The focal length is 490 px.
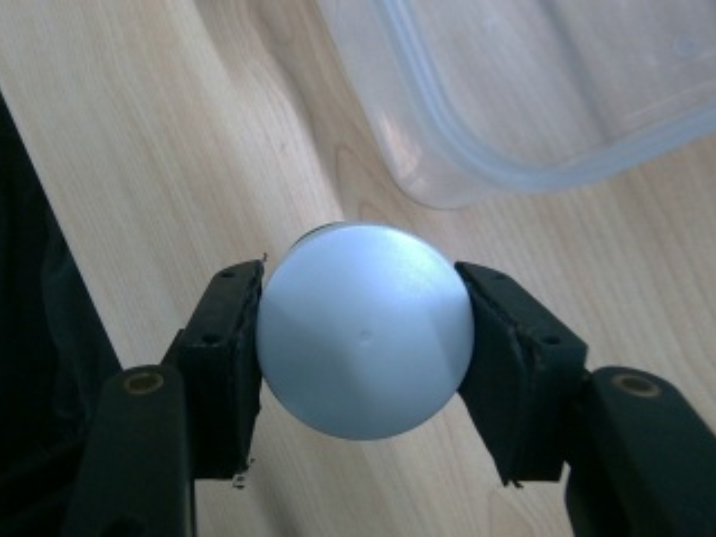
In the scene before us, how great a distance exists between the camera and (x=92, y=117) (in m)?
0.213

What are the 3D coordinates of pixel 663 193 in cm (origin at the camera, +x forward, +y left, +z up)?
(23.6, -14.0, 3.5)

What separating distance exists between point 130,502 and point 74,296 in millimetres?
281

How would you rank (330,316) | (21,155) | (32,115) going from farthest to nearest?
(21,155) > (32,115) > (330,316)

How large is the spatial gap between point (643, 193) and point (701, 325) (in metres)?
0.067

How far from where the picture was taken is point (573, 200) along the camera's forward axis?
0.233 metres

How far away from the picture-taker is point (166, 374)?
0.225ft

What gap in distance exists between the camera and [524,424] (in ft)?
0.247

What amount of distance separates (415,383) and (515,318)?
0.068ft

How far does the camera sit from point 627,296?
0.771 feet

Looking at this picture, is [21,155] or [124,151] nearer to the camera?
[124,151]

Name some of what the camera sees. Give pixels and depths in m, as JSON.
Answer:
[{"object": "white ball", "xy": [361, 330], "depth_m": 0.086}]

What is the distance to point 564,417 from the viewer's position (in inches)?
2.97

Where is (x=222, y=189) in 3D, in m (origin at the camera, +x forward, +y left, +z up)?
(0.219, 0.062, 0.037)

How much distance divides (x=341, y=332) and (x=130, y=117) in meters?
0.183

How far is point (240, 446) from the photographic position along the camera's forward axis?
7.5 centimetres

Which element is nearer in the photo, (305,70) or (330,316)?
(330,316)

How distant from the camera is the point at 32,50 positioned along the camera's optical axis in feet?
0.690
